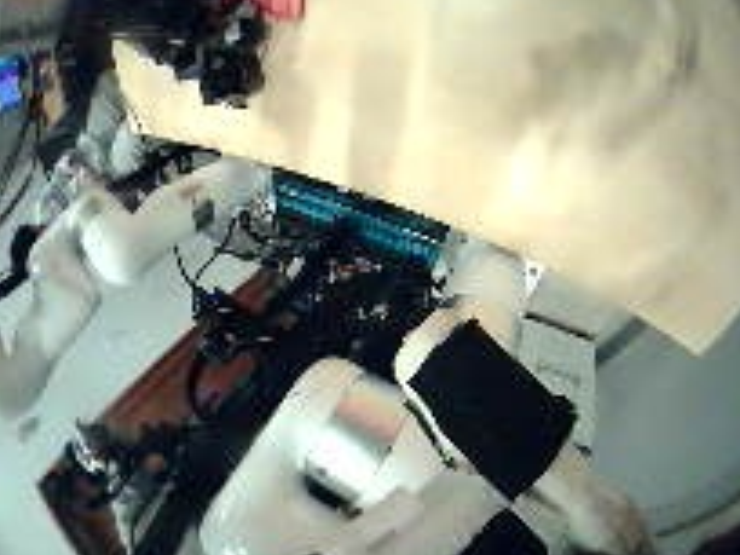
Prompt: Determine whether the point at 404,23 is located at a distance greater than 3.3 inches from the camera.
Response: Yep

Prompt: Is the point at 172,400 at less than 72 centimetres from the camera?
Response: Nope

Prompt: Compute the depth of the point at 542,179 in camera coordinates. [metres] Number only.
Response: 0.238

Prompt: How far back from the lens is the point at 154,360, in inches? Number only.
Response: 48.9

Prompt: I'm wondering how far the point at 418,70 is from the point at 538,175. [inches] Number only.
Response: 6.1

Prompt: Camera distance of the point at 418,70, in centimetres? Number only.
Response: 22.4

